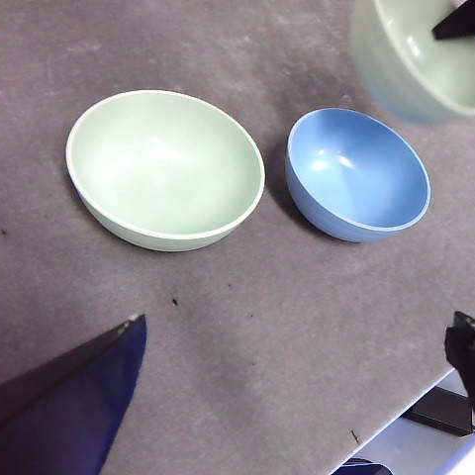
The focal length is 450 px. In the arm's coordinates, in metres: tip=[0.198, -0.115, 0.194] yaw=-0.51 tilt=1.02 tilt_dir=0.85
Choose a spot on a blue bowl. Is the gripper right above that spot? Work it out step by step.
Blue bowl: pixel (358, 174)
Going straight down, the gripper lands at: (204, 453)
Gap right in the picture: about 0.122 m
Gap up in the picture: about 0.261 m
Picture right, in the arm's axes = (cos(yaw), sin(yaw)) = (cos(-0.51), sin(-0.51)) = (0.873, -0.488)
Picture up, in the arm's axes = (-sin(yaw), cos(yaw)) = (0.488, 0.873)
Move = gap right * picture right + gap up * picture up = 0.122 * (0.873, -0.488) + 0.261 * (0.488, 0.873) = (0.234, 0.168) m
New position = tip + move = (0.198, -0.115) + (0.234, 0.168) = (0.432, 0.053) m
Length of the move = sqrt(0.234^2 + 0.168^2) = 0.288 m
Lined up (within 0.02 m)? 0.288 >= 0.02, so no
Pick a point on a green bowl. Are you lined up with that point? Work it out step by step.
Green bowl: pixel (165, 167)
Going straight down, the gripper lands at: (204, 453)
Gap right in the picture: about -0.060 m
Gap up in the picture: about 0.214 m
Picture right, in the arm's axes = (cos(yaw), sin(yaw)) = (cos(-0.51), sin(-0.51)) = (0.873, -0.488)
Picture up, in the arm's axes = (-sin(yaw), cos(yaw)) = (0.488, 0.873)
Move = gap right * picture right + gap up * picture up = -0.060 * (0.873, -0.488) + 0.214 * (0.488, 0.873) = (0.052, 0.216) m
New position = tip + move = (0.198, -0.115) + (0.052, 0.216) = (0.250, 0.101) m
Length of the move = sqrt(0.052^2 + 0.216^2) = 0.222 m
Lined up (within 0.02 m)? 0.222 >= 0.02, so no
